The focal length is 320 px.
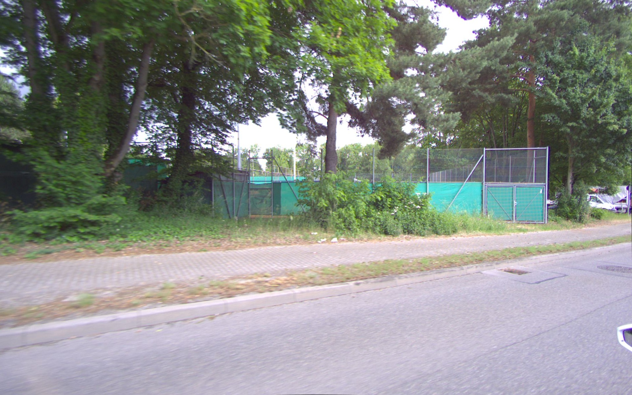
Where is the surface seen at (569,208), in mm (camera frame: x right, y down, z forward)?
(14422, 475, 18591)

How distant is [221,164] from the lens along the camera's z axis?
14.5m

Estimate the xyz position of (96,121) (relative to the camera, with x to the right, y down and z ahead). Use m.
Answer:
(-5.70, -1.93, 8.35)

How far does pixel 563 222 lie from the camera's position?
56.4ft

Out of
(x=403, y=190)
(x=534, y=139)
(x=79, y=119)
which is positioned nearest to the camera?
(x=79, y=119)

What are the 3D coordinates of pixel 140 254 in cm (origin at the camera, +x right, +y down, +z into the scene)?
(-361, 106, 657)

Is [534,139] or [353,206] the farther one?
[534,139]

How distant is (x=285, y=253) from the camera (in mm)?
7174

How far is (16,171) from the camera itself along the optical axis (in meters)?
9.68

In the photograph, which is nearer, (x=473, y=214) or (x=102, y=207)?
(x=102, y=207)

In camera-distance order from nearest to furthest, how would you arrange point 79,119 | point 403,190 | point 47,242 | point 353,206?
point 47,242 → point 79,119 → point 353,206 → point 403,190

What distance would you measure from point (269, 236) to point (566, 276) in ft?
22.5

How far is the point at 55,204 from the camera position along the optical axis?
7792 millimetres

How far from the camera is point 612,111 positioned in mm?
17118

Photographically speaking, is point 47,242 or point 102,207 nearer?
point 47,242

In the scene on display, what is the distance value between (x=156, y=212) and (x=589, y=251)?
1403 cm

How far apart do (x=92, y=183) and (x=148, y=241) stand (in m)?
1.78

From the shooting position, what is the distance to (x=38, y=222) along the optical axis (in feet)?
22.1

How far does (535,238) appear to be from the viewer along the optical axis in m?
11.3

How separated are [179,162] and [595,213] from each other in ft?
88.1

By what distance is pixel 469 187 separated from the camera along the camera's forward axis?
1829 cm

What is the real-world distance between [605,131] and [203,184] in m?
20.4

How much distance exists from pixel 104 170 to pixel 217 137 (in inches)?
206
